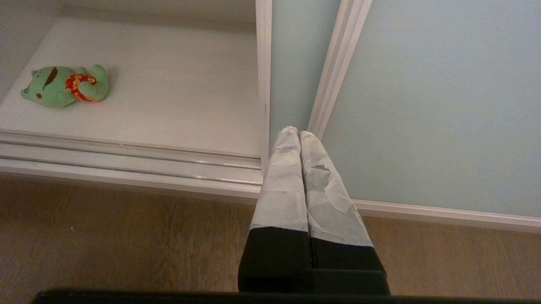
**Question:** Tell me the distance from the camera to the spot at pixel (186, 165). (in inches) Leave out the unit.
**Answer:** 27.7

**Question:** quick q: the spot at pixel (418, 17) farther from cam than the wooden floor at (105, 244)? Yes or no?
**Answer:** no

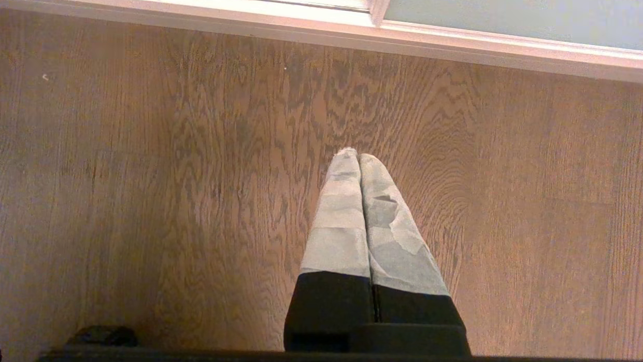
**Question:** Tell me the distance from the camera to the spot at pixel (466, 194). (in inches) Leave out the unit.
**Answer:** 23.9

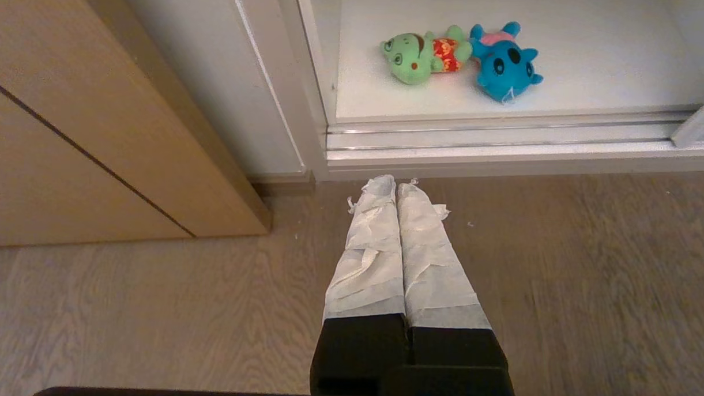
**Question:** Tell me the distance from the camera to the spot at pixel (445, 137). (in inches) Leave out the unit.
**Answer:** 31.3

